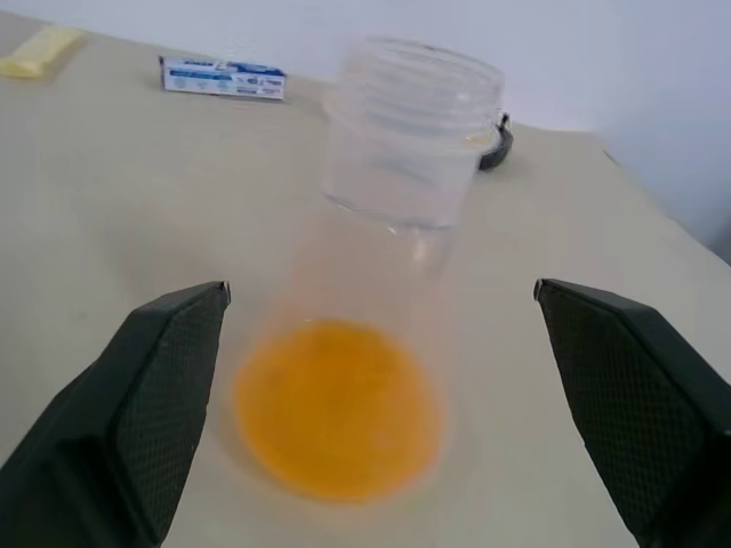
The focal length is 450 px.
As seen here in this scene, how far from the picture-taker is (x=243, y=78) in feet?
1.839

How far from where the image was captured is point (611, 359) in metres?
0.072

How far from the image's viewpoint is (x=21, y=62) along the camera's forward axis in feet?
1.596

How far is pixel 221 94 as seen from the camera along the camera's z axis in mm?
565

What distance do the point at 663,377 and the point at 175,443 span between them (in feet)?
0.237

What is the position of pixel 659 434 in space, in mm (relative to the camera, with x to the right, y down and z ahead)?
(42, 23, 62)

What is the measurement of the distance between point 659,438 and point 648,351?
1.2cm

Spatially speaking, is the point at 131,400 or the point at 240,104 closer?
the point at 131,400

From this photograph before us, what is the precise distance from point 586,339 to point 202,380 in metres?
0.070

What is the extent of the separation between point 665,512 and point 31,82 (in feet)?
2.045

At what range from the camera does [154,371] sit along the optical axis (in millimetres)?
64

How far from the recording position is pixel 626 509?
0.069 meters

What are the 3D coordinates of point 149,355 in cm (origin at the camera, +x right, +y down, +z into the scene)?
(-3.0, 1.2, 6.4)

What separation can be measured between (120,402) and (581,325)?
0.075 metres

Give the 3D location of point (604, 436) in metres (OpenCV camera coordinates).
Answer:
(0.041, 0.028, 0.074)

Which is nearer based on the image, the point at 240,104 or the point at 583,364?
the point at 583,364

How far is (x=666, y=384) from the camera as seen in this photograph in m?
0.061

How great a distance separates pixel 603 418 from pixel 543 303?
29 mm

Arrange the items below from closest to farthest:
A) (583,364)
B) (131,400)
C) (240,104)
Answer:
(131,400) → (583,364) → (240,104)

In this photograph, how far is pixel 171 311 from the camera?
0.074 m

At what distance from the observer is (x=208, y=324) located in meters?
0.088

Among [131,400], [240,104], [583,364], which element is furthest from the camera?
[240,104]
